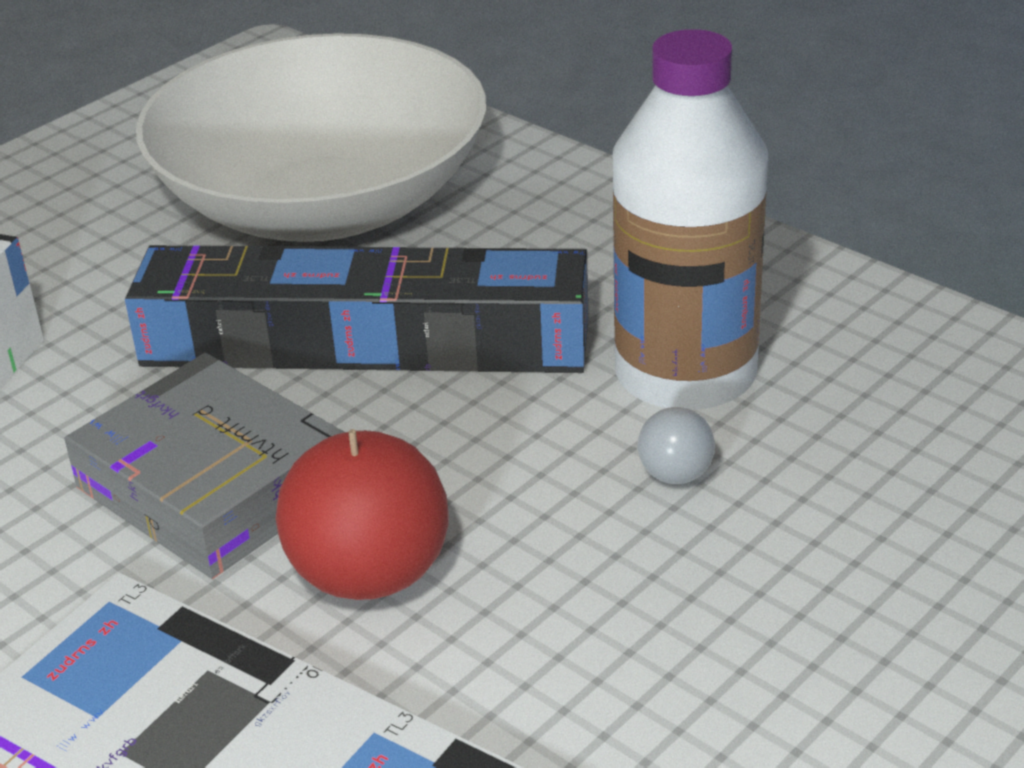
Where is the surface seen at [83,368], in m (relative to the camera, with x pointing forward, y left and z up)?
(0.775, 0.189, 0.007)

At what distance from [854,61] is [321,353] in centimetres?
234.1

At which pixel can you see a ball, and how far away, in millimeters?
(676, 445), 675 millimeters

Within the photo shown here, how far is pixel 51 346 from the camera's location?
2.589ft

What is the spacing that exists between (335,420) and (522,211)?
0.180 m

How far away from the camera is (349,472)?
62.0cm

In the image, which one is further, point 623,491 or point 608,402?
point 608,402

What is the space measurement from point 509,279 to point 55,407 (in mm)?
202

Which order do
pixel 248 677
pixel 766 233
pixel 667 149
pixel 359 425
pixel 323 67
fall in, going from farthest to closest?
pixel 323 67 > pixel 766 233 > pixel 359 425 > pixel 667 149 > pixel 248 677

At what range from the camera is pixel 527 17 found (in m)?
3.134

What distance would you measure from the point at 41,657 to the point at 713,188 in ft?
0.986

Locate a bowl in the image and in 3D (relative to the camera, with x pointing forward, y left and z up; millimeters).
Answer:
(313, 133), at (917, 103, 131)

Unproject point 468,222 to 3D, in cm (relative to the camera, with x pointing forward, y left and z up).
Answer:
(85.8, 2.1, 7.9)

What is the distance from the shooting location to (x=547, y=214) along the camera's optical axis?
0.860 metres

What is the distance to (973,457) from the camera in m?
0.700

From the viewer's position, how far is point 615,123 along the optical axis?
2811 mm

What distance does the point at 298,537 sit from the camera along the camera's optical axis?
24.48 inches

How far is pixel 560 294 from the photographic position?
0.738 metres

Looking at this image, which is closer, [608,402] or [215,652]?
[215,652]
